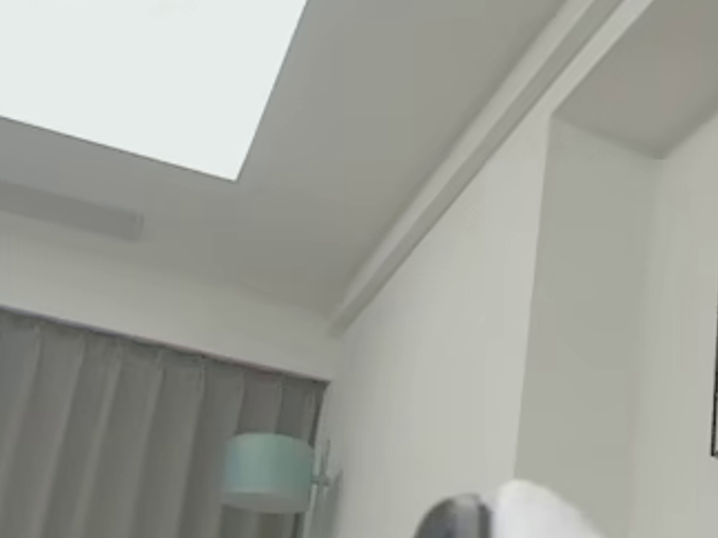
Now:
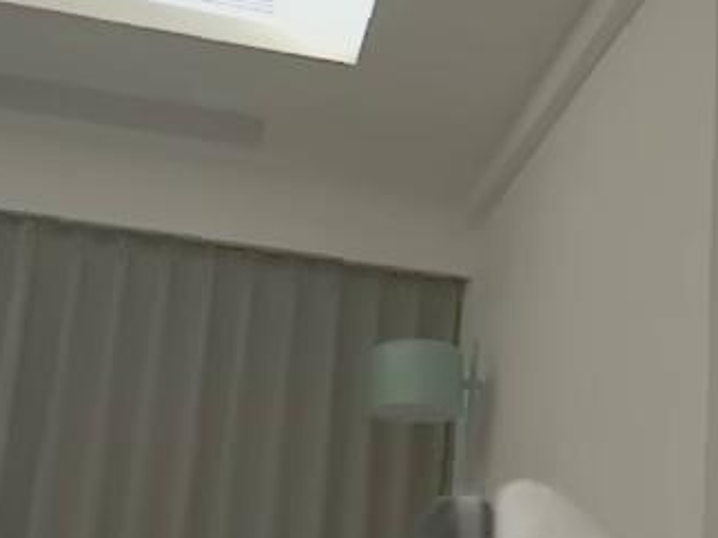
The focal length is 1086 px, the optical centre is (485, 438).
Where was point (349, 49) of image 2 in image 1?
[231, 168]
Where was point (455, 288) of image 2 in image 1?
[315, 390]
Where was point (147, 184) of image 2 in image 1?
[25, 268]
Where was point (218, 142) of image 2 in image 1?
[99, 235]
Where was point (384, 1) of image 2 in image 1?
[266, 131]
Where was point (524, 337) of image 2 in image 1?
[369, 441]
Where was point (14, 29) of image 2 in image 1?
out of view
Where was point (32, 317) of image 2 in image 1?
out of view
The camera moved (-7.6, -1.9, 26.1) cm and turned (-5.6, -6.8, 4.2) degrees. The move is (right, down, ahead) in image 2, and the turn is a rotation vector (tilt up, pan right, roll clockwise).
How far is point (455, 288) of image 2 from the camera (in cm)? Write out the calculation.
Same point in image 1: (315, 390)
Lens distortion: small
Corrected for the turn = (315, 390) rotated by (5.6, 6.8, -4.2) degrees = (437, 292)
Shift in x = 437 - 455 = -18 px
Pixels from centre = 437 - 485 = -48 px
Depth = (focal length * move right - pixels from centre * move ahead) / shift = (1086 * (-7.6) - (-48) * 26.1) / (-18) = (-8253.6 - (-1252.8)) / (-18) = -7000.8 / (-18) = 388.9 cm
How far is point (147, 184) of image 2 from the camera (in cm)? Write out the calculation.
Same point in image 1: (25, 268)
Lens distortion: small
Corrected for the turn = (25, 268) rotated by (5.6, 6.8, -4.2) degrees = (149, 196)
Shift in y = 196 - 184 = 12 px
Pixels from centre = 196 - 438 = -242 px
Depth = (focal length * move down - pixels from centre * move ahead) / shift = (1086 * (-1.9) - (-242) * 26.1) / 12 = (-2063.4 - (-6316.2)) / 12 = 4252.8 / 12 = 354.4 cm
